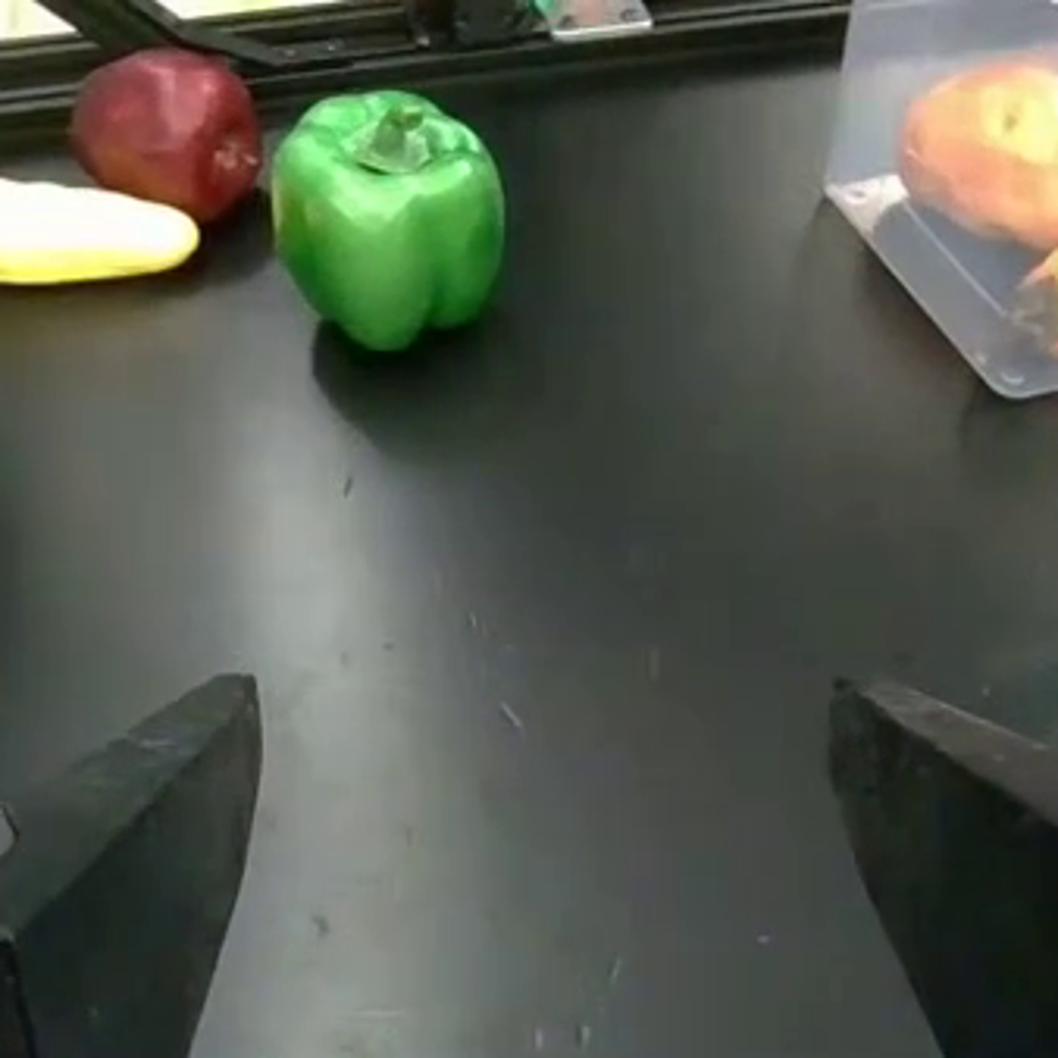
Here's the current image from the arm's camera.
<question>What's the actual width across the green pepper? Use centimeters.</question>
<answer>About 7.8 centimetres.</answer>
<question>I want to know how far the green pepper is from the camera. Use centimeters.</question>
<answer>About 34.0 centimetres.</answer>
